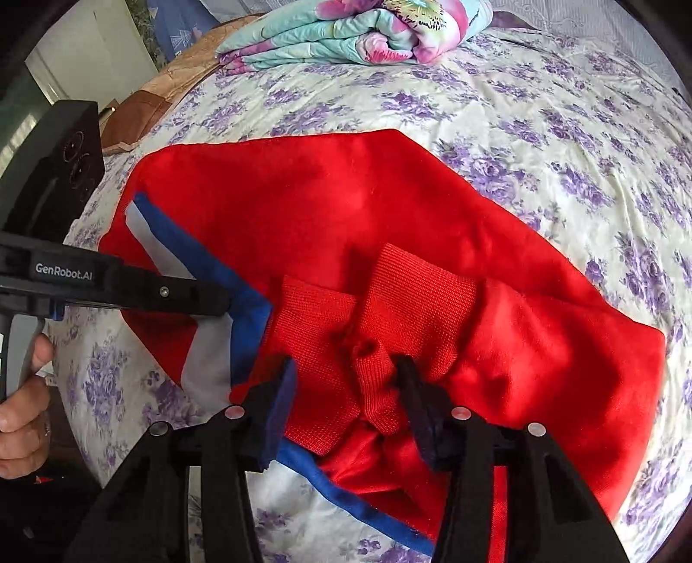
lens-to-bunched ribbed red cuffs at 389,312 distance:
11cm.
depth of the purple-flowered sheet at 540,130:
17cm.
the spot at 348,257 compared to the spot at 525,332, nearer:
The spot at 525,332.
